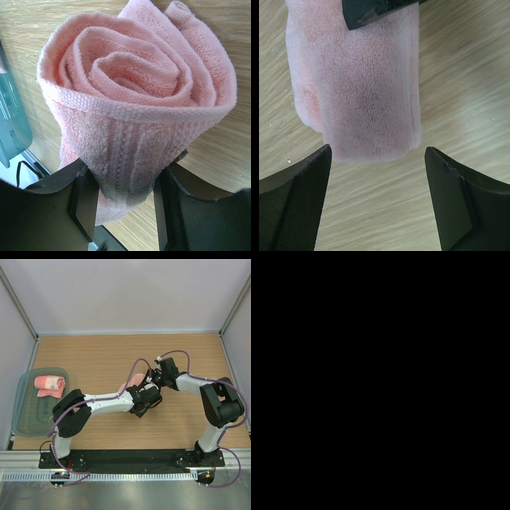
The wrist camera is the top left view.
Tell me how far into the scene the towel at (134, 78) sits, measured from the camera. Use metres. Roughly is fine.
0.09
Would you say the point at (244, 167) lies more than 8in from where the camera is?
No.
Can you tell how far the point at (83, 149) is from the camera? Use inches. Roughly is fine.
3
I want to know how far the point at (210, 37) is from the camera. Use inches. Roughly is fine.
4
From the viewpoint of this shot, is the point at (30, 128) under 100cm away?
Yes.
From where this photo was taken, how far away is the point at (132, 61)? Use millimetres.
87
